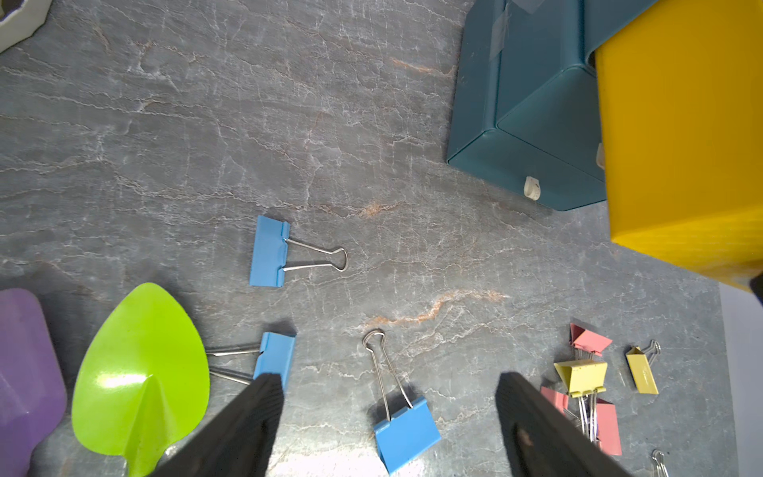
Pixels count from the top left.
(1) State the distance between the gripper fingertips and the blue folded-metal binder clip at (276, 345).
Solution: Something like 14.0 cm.
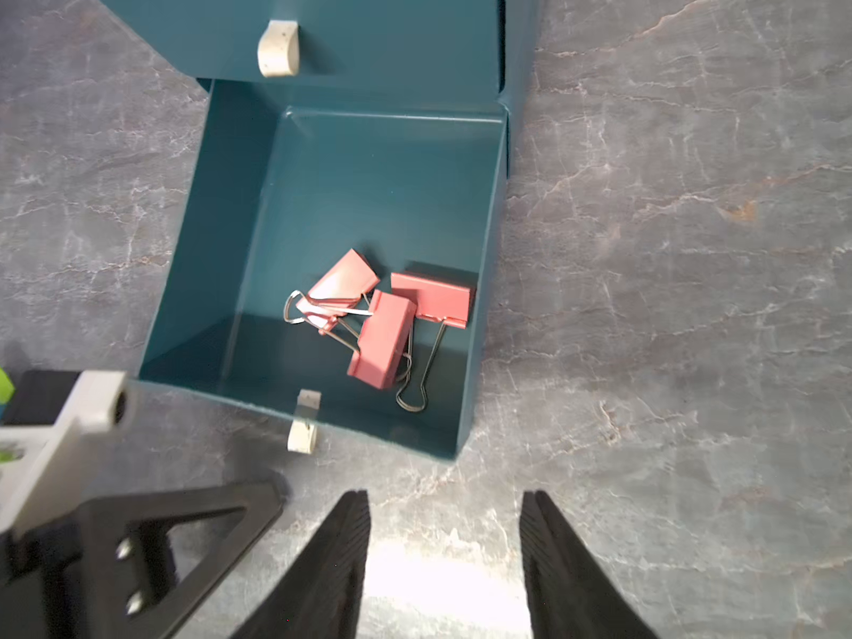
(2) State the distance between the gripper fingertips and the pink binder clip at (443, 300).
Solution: Something like 13.9 cm.
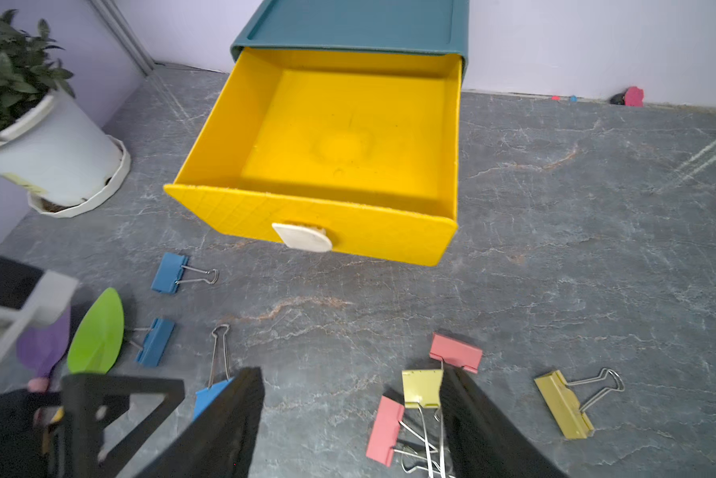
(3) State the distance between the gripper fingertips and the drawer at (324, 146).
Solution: Something like 19.7 cm.
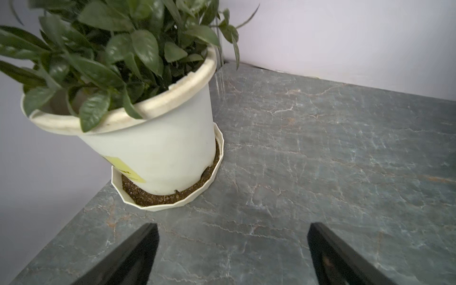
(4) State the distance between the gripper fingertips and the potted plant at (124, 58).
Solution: Something like 12.2 cm.
